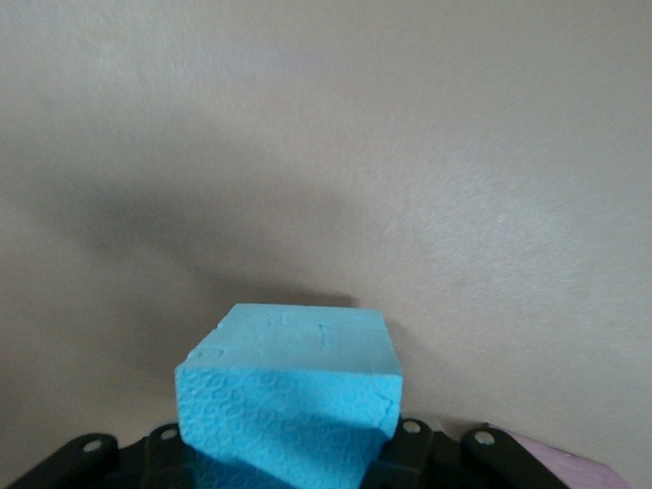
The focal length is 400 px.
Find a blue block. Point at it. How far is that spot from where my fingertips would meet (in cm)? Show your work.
Where the fingertips would meet: pixel (302, 389), depth ≈ 16.4 cm
Blue block: pixel (288, 392), depth ≈ 10.2 cm
Ahead = object depth − fingertip depth = 10.2 − 16.4 = -6.2 cm
Right of the fingertips ≈ 0.1 cm
Down from the fingertips ≈ -2.2 cm
Distance = √(ahead² + right² + down²) = √((-6.2)² + 0.1² + (-2.2)²) = 6.6 cm
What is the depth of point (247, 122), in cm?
17.3
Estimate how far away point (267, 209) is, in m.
0.177
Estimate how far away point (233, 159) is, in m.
0.175
